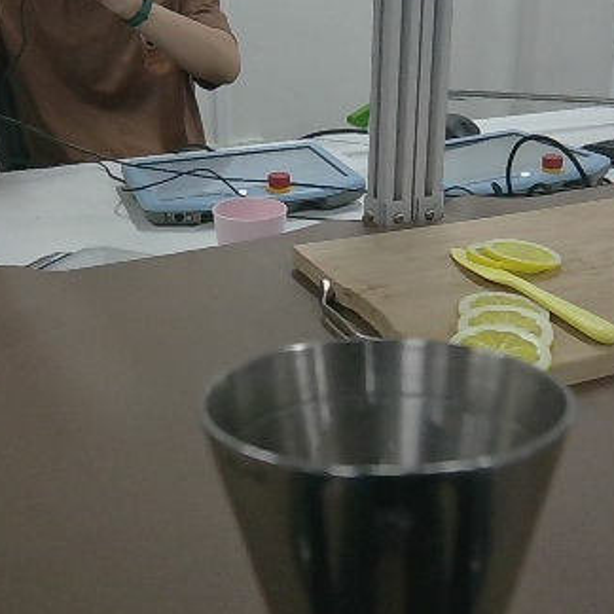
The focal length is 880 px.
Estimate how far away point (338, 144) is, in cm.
146.1
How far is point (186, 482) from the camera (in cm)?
43.0
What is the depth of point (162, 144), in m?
1.74
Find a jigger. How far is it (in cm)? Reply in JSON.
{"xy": [387, 512], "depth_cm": 15.1}
